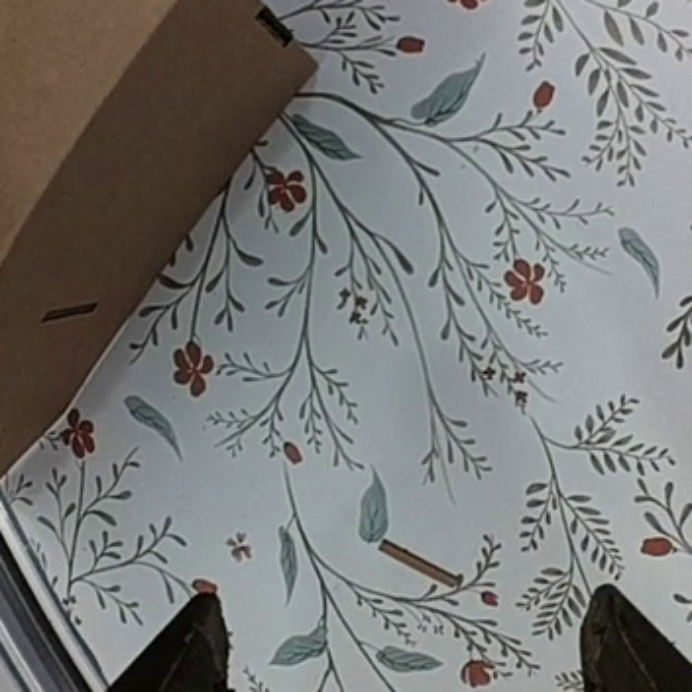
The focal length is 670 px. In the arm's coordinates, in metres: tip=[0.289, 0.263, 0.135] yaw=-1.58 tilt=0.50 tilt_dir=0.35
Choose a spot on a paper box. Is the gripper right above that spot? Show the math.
Paper box: at (89, 71)
Going straight down, the gripper lands at: (475, 449)
Gap right in the image ≈ -0.073 m
Gap up in the image ≈ 0.101 m
Image right, in the arm's axes = (cos(yaw), sin(yaw)) = (cos(-1.58), sin(-1.58)) = (-0.009, -1.000)
Image up, in the arm's axes = (-sin(yaw), cos(yaw)) = (1.000, -0.009)
Move = gap right × image right + gap up × image up = -0.073 × (-0.009, -1.000) + 0.101 × (1.000, -0.009) = (0.102, 0.072) m
Target = tip + move = (0.289, 0.263) + (0.102, 0.072) = (0.391, 0.335) m
Length of the move = √(0.102² + 0.072²) = 0.125 m
Lined up (within 0.02 m)? 0.125 ≥ 0.02, so no
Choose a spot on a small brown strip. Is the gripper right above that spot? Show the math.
Small brown strip: at (390, 549)
Going straight down, the gripper lands at: (475, 449)
Gap right in the image ≈ -0.031 m
Gap up in the image ≈ -0.037 m
Image right, in the arm's axes = (cos(yaw), sin(yaw)) = (cos(-1.58), sin(-1.58)) = (-0.009, -1.000)
Image up, in the arm's axes = (-sin(yaw), cos(yaw)) = (1.000, -0.009)
Move = gap right × image right + gap up × image up = -0.031 × (-0.009, -1.000) + (-0.037) × (1.000, -0.009) = (-0.037, 0.031) m
Target = tip + move = (0.289, 0.263) + (-0.037, 0.031) = (0.252, 0.294) m
Length of the move = √((-0.037)² + 0.031²) = 0.048 m
Lined up (within 0.02 m)? 0.048 ≥ 0.02, so no
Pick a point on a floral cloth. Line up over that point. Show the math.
Floral cloth: at (610, 274)
Going straight down, the gripper lands at: (475, 449)
Gap right in the image ≈ 0.045 m
Gap up in the image ≈ 0.056 m
Image right, in the arm's axes = (cos(yaw), sin(yaw)) = (cos(-1.58), sin(-1.58)) = (-0.009, -1.000)
Image up, in the arm's axes = (-sin(yaw), cos(yaw)) = (1.000, -0.009)
Move = gap right × image right + gap up × image up = 0.045 × (-0.009, -1.000) + 0.056 × (1.000, -0.009) = (0.056, -0.046) m
Target = tip + move = (0.289, 0.263) + (0.056, -0.046) = (0.345, 0.217) m
Length of the move = √(0.056² + (-0.046)²) = 0.072 m
Lined up before moving (within 0.02 m)? 0.072 ≥ 0.02, so no
